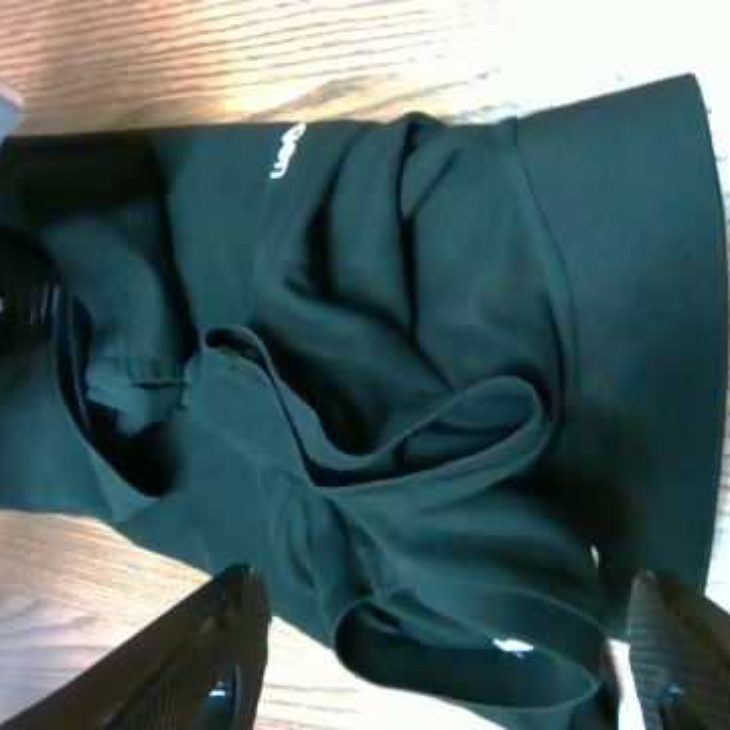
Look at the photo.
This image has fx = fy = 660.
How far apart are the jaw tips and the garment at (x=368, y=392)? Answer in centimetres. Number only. 14.9
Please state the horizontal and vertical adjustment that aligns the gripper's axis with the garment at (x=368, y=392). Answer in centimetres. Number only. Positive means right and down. [-2.9, 3.8]
